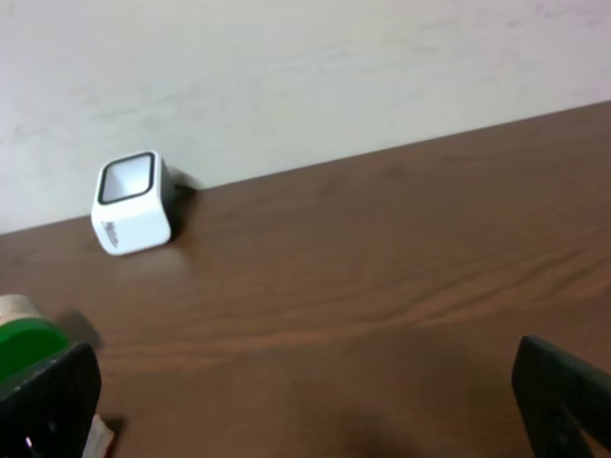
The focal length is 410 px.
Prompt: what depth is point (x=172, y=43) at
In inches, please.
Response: It's about 20.7 inches away.

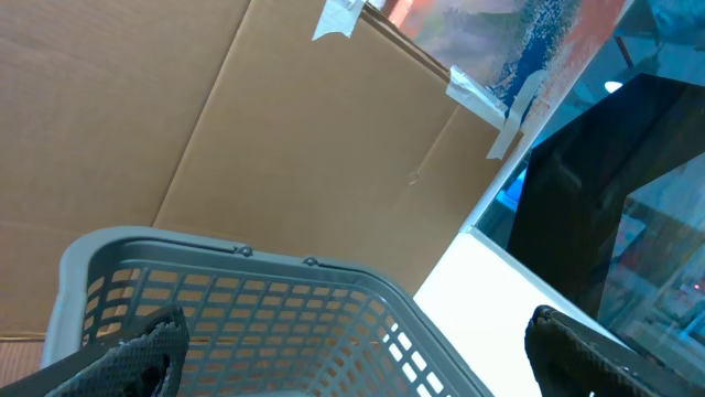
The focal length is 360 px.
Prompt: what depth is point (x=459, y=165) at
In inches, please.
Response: It's about 27.4 inches away.

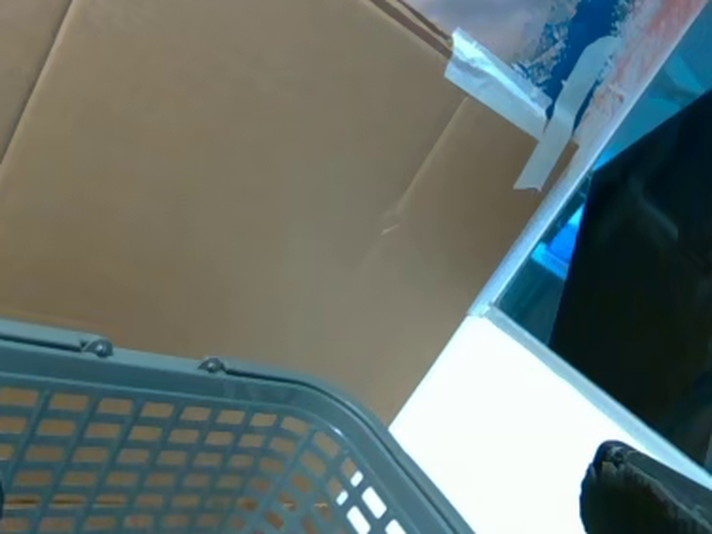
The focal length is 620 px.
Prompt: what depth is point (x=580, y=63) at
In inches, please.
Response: It's about 27.6 inches away.

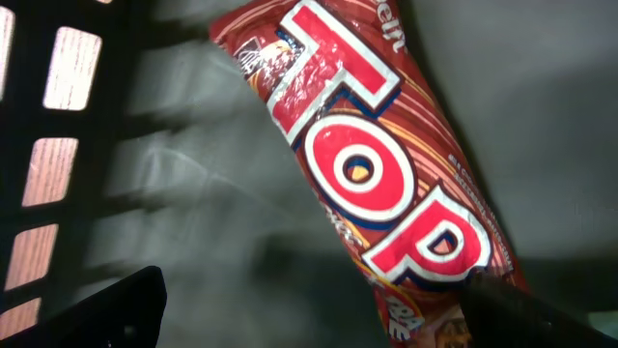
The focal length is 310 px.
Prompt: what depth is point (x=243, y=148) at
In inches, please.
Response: It's about 4.5 inches away.

